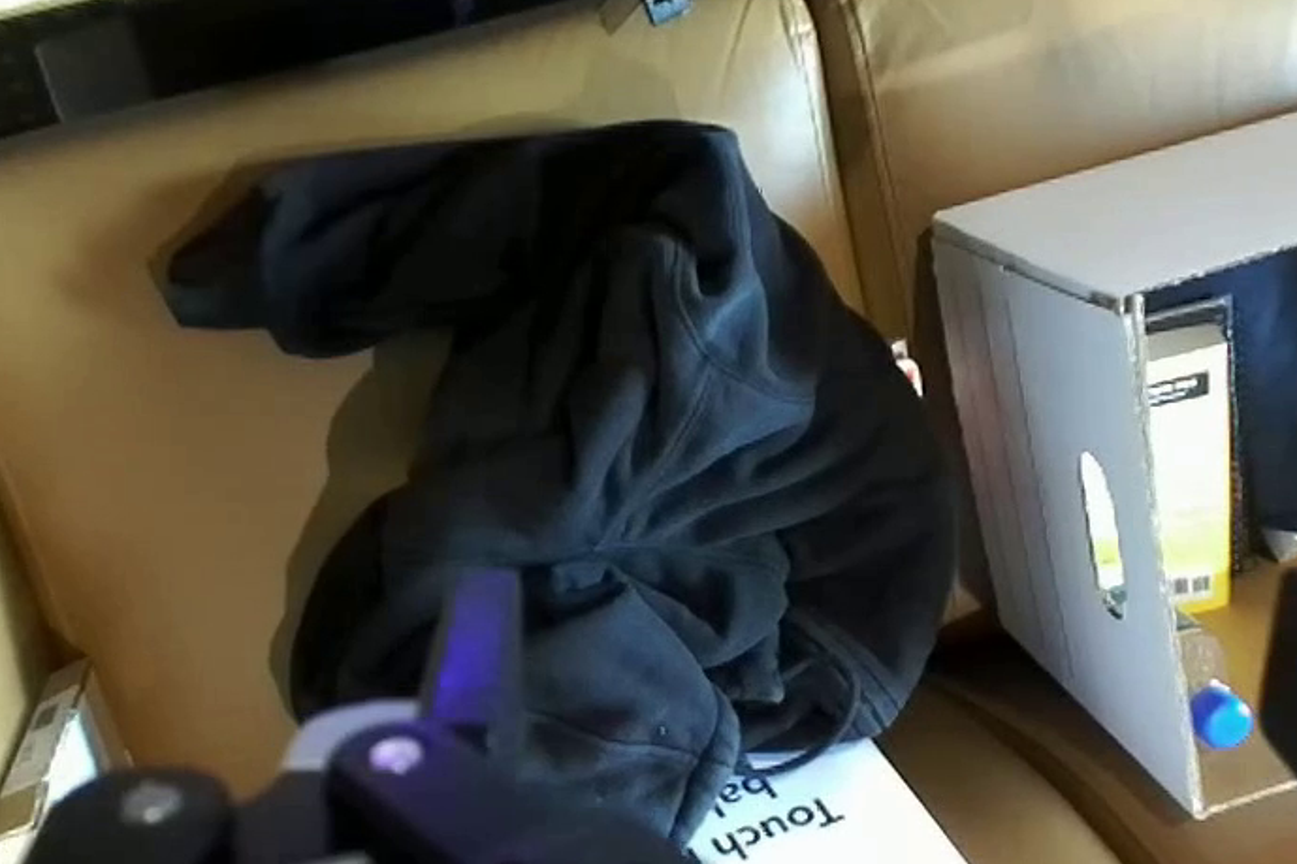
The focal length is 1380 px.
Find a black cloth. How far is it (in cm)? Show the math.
Pixel: (637, 456)
Endpoints: (482, 140), (695, 824)
Size in the image = √((695 - 482)² + (824 - 140)²) = 716 px
True size ≈ 42.5 cm
Distance from the camera = focal length · true size / size in the image = 1380 · 42.5 / 716 = 81.9 cm
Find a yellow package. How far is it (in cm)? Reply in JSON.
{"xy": [1192, 465], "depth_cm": 87.1}
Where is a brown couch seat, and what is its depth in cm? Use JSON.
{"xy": [221, 511], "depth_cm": 86.9}
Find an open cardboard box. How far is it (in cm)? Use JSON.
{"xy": [1040, 433], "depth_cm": 82.8}
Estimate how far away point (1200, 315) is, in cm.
86.7
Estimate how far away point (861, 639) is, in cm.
86.5
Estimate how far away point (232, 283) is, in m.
0.793
